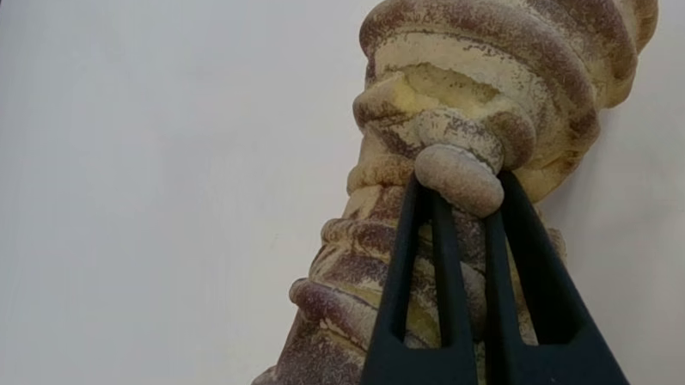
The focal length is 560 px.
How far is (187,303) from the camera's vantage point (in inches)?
8.26

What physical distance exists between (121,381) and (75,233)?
5.8cm

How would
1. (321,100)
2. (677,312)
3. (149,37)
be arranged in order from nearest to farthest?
(677,312), (321,100), (149,37)

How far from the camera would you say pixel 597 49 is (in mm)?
108

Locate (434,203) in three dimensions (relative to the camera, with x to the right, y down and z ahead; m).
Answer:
(0.017, 0.002, 0.099)

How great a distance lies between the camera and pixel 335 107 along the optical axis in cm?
19.5

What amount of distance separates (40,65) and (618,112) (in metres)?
0.213

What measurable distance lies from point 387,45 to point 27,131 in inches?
6.87

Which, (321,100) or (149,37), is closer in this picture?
(321,100)

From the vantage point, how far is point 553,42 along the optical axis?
0.099 meters

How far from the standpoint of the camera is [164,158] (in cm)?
21.4

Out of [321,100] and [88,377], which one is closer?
[321,100]

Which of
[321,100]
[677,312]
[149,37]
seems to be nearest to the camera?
[677,312]

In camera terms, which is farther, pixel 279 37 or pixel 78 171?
pixel 78 171

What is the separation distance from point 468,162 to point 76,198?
0.176 meters

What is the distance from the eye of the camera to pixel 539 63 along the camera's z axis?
0.330 feet

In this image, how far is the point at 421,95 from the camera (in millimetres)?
107

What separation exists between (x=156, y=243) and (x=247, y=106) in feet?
0.199

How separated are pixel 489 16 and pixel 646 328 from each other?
0.395 feet

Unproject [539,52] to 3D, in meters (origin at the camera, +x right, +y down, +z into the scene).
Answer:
(0.037, -0.026, 0.100)

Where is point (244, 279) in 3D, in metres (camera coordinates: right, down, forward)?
(-0.034, 0.031, 0.204)

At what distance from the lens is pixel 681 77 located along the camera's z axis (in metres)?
0.162

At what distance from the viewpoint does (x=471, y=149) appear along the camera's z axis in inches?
3.95
